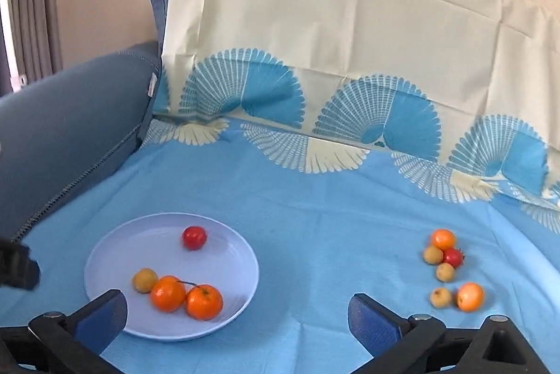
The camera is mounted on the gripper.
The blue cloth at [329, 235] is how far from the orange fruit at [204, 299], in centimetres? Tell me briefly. Between the orange fruit at [204, 299] and the blue cloth at [329, 235], the distance is 21.5 cm.
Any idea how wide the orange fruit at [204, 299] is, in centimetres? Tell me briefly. A grasp on the orange fruit at [204, 299] requires a jaw opening of about 3.6 cm.
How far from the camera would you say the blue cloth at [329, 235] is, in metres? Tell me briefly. The z-distance from the camera to the blue cloth at [329, 235] is 0.475 m.
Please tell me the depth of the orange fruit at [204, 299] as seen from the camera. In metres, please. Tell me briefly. The estimated depth of the orange fruit at [204, 299] from the camera is 0.342 m.
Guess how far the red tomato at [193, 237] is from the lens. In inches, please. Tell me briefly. Along the camera's viewing axis, the red tomato at [193, 237] is 16.6 in out.
